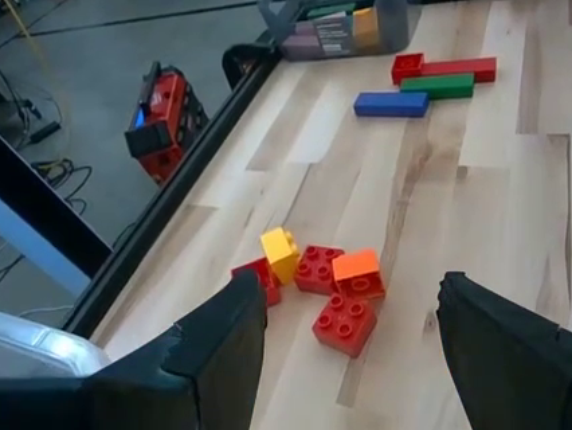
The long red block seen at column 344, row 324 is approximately 3.4 cm in width.
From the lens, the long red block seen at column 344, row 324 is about 28.9 cm away.
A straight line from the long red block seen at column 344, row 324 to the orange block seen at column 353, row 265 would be 4.2 cm long.
